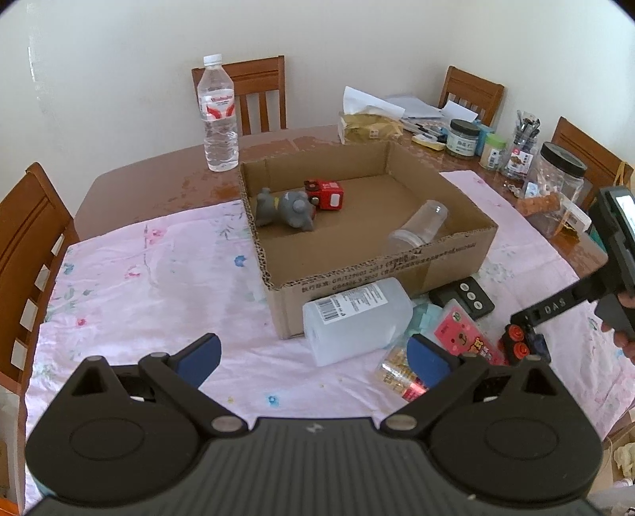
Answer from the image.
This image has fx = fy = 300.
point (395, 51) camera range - 114.2 cm
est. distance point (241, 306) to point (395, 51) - 147.0 cm
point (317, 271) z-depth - 31.9 cm
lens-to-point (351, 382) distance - 24.4 cm
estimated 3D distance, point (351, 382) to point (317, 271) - 12.5 cm
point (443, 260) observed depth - 27.4 cm
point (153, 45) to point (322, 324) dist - 126.7 cm
